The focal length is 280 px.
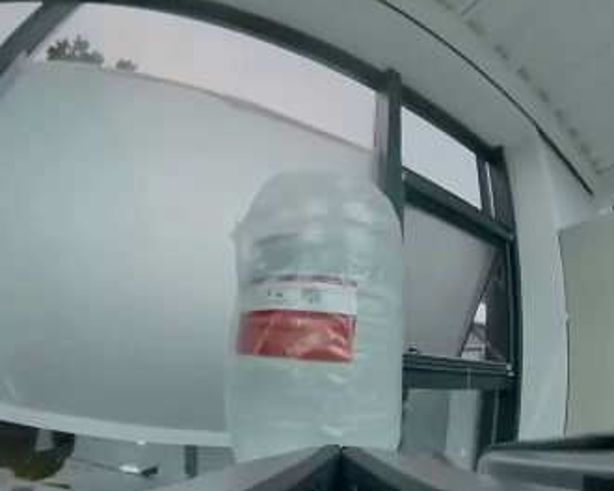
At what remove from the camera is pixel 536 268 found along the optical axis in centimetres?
126.7

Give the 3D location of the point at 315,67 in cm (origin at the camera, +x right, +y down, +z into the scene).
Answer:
(2.3, -82.3, 124.8)

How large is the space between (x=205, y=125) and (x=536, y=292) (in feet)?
5.65

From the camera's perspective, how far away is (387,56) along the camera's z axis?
1412 millimetres

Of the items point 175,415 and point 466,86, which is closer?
point 175,415

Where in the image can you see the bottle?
(317, 320)

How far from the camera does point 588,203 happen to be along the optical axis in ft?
5.11

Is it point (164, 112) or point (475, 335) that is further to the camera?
point (475, 335)

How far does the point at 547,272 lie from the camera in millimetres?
1203

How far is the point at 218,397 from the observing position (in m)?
0.71

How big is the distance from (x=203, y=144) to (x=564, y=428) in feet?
6.29

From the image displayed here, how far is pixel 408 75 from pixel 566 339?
1.64 meters

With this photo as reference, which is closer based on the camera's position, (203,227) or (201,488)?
(201,488)

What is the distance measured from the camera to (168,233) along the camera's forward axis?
808 mm

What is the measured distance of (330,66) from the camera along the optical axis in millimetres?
1282

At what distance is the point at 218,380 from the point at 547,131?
7.660 ft

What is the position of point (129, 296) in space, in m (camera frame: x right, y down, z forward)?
(-0.496, 0.123, 0.720)

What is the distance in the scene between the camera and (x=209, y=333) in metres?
0.76
